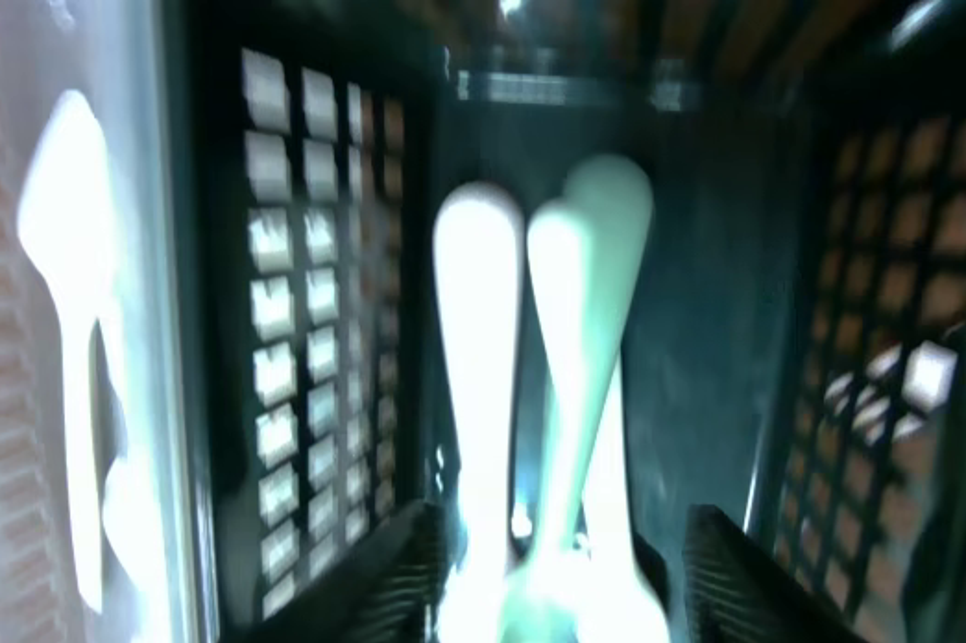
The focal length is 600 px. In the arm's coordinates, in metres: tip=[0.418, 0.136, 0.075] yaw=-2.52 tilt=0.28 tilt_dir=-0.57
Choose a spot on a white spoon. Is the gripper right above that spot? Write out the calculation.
White spoon: pixel (69, 278)
Going straight down, the gripper lands at: (592, 406)
Gap right in the picture ≈ -0.162 m
Gap up in the picture ≈ 0.035 m
Picture right, in the arm's axes = (cos(yaw), sin(yaw)) = (cos(-2.52), sin(-2.52)) = (-0.813, -0.582)
Picture up, in the arm's axes = (-sin(yaw), cos(yaw)) = (0.582, -0.813)
Move = gap right * picture right + gap up * picture up = -0.162 * (-0.813, -0.582) + 0.035 * (0.582, -0.813) = (0.152, 0.066) m
Goal = tip + move = (0.418, 0.136) + (0.152, 0.066) = (0.570, 0.202) m
Length of the move = sqrt(0.152^2 + 0.066^2) = 0.166 m
Lined up (within 0.02 m)? 0.166 >= 0.02, so no
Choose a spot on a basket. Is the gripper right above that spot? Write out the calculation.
Basket: pixel (327, 278)
Going straight down, the gripper lands at: (592, 406)
Gap right in the picture ≈ -0.051 m
Gap up in the picture ≈ 0.040 m
Picture right, in the arm's axes = (cos(yaw), sin(yaw)) = (cos(-2.52), sin(-2.52)) = (-0.813, -0.582)
Picture up, in the arm's axes = (-sin(yaw), cos(yaw)) = (0.582, -0.813)
Move = gap right * picture right + gap up * picture up = -0.051 * (-0.813, -0.582) + 0.040 * (0.582, -0.813) = (0.065, -0.003) m
Goal = tip + move = (0.418, 0.136) + (0.065, -0.003) = (0.483, 0.133) m
Length of the move = sqrt(0.065^2 + (-0.003)^2) = 0.065 m
Lined up (within 0.02 m)? 0.065 >= 0.02, so no
